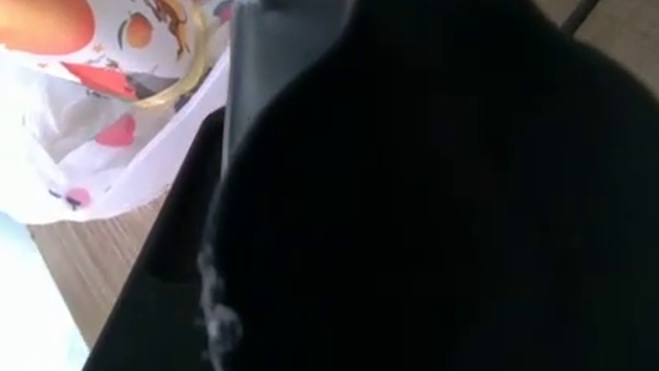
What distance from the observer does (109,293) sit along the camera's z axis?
0.290m

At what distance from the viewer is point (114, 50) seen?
0.761 ft

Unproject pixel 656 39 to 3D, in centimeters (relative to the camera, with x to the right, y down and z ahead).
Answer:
(12.2, -5.5, 20.4)

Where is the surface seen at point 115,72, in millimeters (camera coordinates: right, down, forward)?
(-106, -56, 247)

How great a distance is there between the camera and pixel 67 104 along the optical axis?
12.15 inches

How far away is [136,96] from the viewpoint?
0.902 ft

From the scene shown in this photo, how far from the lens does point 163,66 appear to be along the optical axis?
0.256 metres

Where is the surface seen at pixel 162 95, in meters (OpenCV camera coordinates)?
(-0.092, -0.050, 0.277)

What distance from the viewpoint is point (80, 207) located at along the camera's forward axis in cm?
24.7

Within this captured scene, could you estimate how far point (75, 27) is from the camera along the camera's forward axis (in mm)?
211

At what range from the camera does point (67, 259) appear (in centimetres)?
31.2

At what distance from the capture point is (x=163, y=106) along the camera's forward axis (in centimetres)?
28.6
